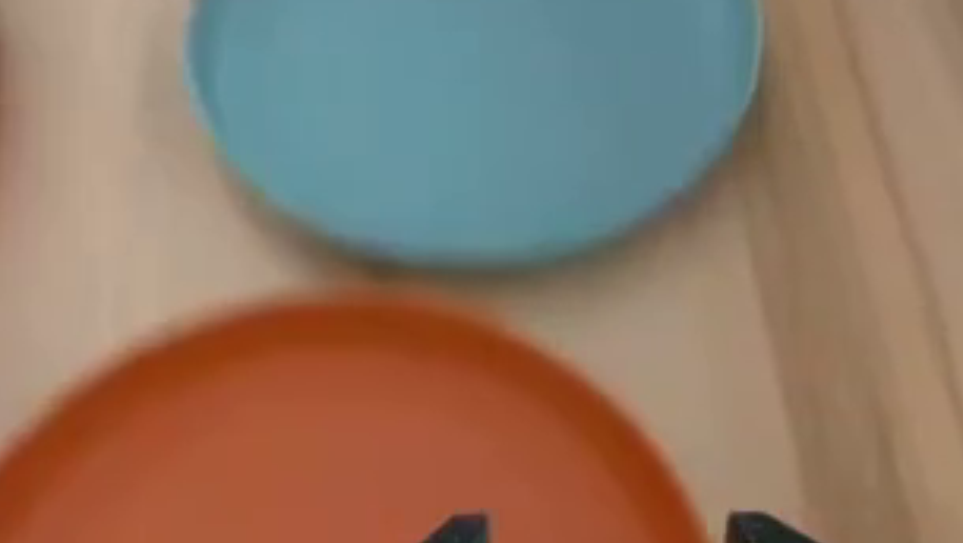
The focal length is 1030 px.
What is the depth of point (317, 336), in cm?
27.7
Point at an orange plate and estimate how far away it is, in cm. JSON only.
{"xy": [247, 468], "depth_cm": 27.4}
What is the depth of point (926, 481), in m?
0.278
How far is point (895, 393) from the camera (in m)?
0.290
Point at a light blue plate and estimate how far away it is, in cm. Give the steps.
Position in the image: (478, 26)
Edges: (191, 47), (759, 47)
Apparent size = 759 - 191 = 568 px
Real size ≈ 18.4 cm
Distance from the camera = focal length * real size / apparent size = 1030 * 18.4 / 568 = 33.4 cm
